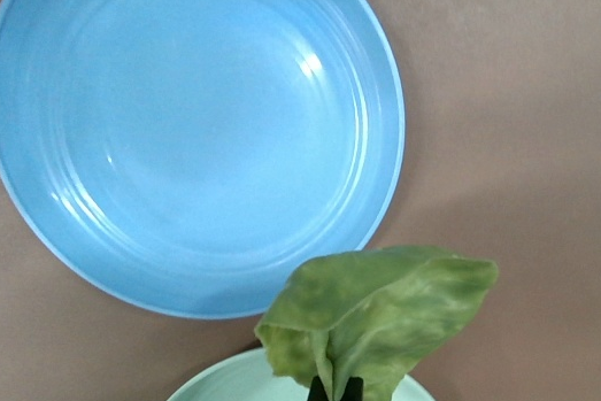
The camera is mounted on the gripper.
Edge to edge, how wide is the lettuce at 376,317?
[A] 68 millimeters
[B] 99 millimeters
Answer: A
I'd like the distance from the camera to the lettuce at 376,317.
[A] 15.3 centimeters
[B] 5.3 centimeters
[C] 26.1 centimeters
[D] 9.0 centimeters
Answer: A
